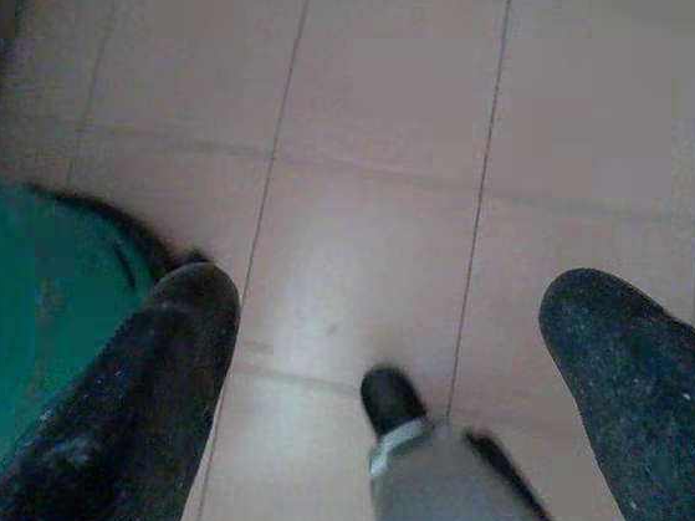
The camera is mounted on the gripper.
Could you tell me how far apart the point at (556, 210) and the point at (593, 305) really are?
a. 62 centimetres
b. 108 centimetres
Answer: a
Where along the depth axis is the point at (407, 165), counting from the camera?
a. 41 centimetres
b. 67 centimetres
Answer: b
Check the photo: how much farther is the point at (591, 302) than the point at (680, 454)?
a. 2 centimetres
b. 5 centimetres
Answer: a
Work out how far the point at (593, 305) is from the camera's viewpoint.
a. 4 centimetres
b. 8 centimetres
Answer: b
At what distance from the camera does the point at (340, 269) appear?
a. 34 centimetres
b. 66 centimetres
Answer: b
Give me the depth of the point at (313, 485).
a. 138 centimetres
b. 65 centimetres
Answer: b
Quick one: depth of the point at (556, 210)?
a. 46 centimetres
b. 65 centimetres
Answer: b
